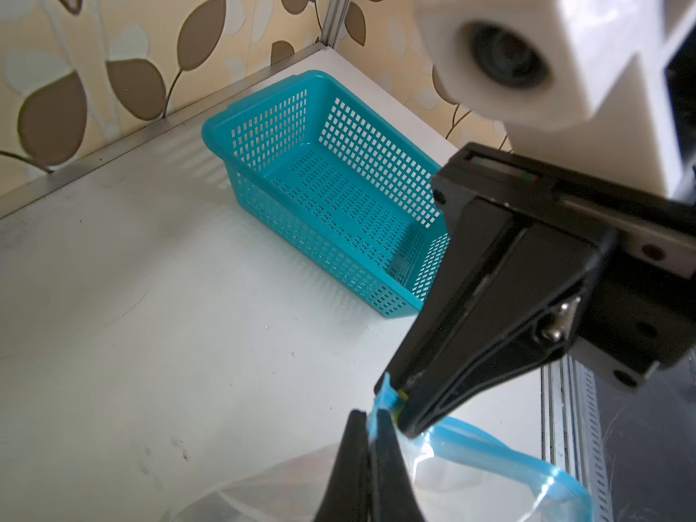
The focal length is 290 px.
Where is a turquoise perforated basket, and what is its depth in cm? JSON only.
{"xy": [329, 189], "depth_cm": 49.3}
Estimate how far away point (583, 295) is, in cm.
9.4
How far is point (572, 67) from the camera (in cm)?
4.8
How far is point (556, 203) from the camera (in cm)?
9.7
